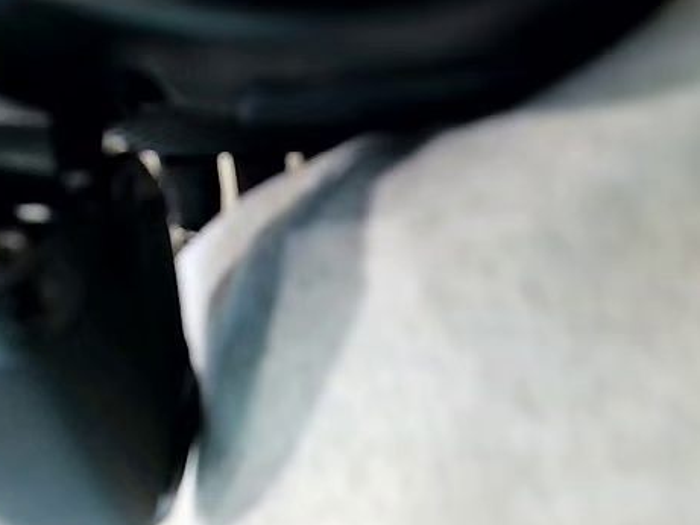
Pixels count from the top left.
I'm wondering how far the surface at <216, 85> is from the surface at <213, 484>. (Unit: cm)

6.8 cm

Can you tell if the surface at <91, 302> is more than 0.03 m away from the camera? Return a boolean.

true

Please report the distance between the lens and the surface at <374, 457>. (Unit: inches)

2.6 in

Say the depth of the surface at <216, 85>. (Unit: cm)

5.9 cm

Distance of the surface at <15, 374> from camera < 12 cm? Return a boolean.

true

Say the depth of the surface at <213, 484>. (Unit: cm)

8.2 cm

